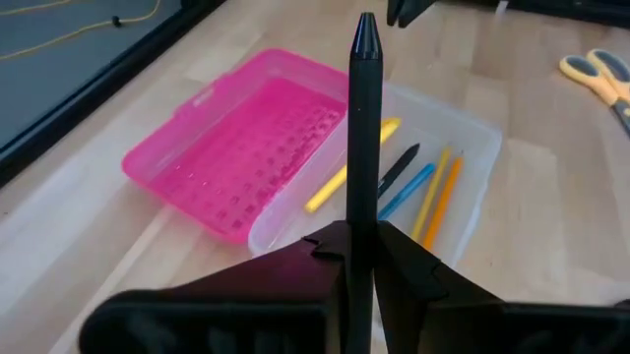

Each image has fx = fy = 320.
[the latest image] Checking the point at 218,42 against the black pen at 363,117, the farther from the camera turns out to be the point at 218,42.
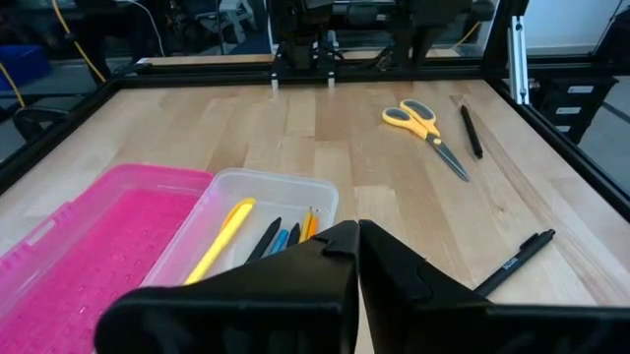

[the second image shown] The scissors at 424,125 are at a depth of 47.2 cm.
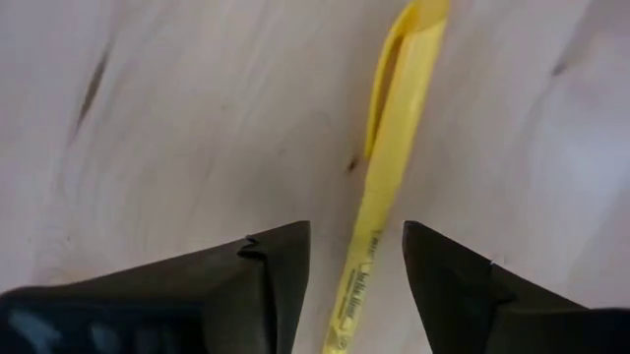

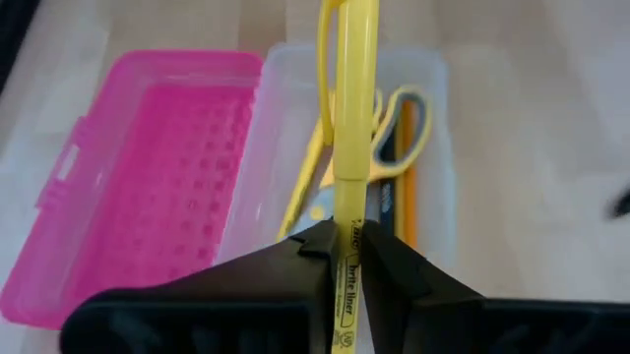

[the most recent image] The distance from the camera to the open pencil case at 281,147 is 25.1 cm.
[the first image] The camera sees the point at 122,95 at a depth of 36.3 cm.
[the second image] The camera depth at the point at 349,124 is 49.6 cm.
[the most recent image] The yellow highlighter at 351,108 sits 9.4 cm from the camera.
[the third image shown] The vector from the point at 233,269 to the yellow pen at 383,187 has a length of 5.9 cm.
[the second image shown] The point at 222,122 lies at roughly 51.2 cm from the camera.
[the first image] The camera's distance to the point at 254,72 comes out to 36.7 cm.
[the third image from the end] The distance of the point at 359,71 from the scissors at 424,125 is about 20.5 cm.
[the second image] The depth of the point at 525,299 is 26.7 cm.
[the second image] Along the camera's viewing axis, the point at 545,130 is 46.3 cm out.
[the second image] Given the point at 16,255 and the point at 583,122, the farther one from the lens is the point at 583,122.
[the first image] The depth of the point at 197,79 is 38.4 cm.
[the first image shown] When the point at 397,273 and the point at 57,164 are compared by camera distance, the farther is the point at 57,164.
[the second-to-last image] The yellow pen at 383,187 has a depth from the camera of 10.5 cm.
